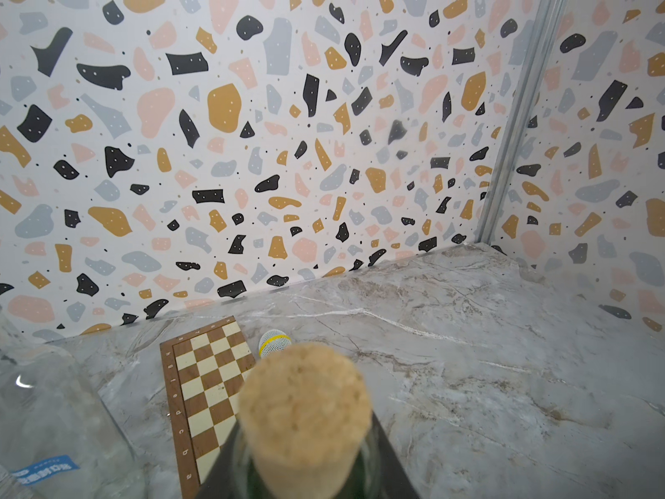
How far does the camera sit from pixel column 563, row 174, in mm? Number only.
622
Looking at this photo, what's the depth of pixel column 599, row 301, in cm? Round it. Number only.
60
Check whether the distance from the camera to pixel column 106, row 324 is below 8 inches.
No.
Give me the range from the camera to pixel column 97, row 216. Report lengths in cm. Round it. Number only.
42
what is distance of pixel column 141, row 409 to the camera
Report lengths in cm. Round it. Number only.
36
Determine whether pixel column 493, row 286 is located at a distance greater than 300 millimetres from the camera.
Yes.
